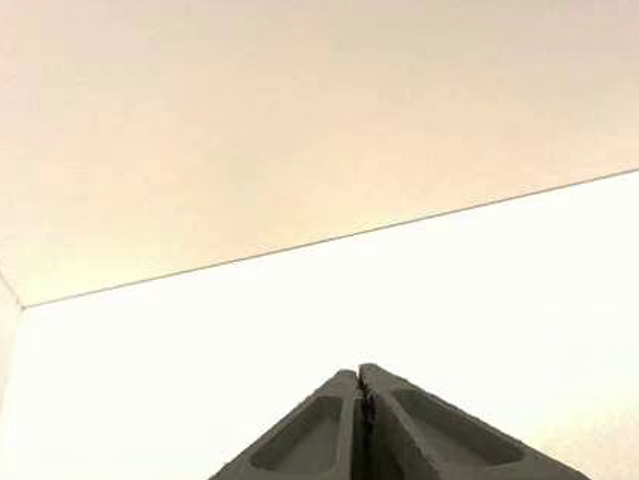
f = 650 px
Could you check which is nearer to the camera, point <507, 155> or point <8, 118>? point <8, 118>
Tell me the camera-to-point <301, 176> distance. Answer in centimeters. ~58.3 centimetres
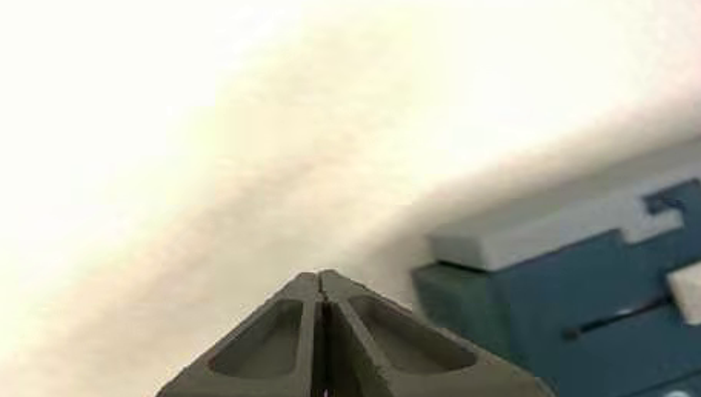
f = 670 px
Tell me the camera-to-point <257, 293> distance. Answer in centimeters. ~26.4 centimetres
